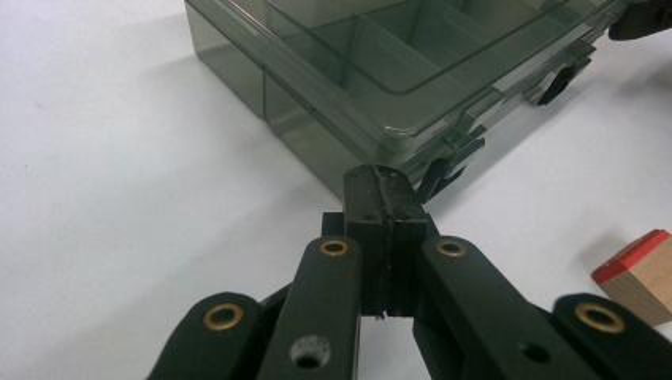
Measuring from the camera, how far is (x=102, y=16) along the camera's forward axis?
18.2 cm

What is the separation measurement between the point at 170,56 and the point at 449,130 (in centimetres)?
14.2

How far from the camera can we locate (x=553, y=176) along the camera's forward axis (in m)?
0.168

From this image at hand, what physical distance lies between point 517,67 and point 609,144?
105 millimetres

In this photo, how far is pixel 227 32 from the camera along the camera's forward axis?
132mm

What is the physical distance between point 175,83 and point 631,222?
8.81 inches

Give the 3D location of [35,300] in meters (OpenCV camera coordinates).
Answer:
(-0.087, 0.032, 0.099)

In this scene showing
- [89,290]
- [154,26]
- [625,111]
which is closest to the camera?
[89,290]

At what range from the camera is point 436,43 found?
0.173 meters

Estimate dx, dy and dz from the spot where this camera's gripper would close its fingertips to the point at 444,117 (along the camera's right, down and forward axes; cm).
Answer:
(2.4, -2.9, -0.3)

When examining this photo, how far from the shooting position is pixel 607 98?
221 mm

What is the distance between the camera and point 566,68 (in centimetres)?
18.1

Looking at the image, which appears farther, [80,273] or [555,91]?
[555,91]

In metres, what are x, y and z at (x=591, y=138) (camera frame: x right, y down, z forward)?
(0.146, -0.029, 0.192)

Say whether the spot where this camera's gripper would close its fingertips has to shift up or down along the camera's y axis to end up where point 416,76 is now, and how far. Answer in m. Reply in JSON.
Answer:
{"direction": "up", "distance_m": 0.049}

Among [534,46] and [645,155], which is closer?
[534,46]

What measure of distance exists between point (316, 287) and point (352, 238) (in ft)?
0.060

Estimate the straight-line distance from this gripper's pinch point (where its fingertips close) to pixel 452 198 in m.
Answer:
0.054

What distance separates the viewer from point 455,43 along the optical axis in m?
0.166

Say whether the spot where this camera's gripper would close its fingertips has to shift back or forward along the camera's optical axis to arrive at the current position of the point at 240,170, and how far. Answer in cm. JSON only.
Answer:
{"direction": "forward", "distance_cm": 2.6}

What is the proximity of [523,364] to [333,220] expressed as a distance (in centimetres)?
5.4

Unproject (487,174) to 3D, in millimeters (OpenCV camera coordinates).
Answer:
(72, -7, 161)

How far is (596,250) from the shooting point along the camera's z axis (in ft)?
0.476

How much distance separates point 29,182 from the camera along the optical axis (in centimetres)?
12.0

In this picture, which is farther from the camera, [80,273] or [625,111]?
[625,111]

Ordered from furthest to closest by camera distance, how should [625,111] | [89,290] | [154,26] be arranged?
[625,111], [154,26], [89,290]

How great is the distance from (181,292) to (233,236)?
24 mm
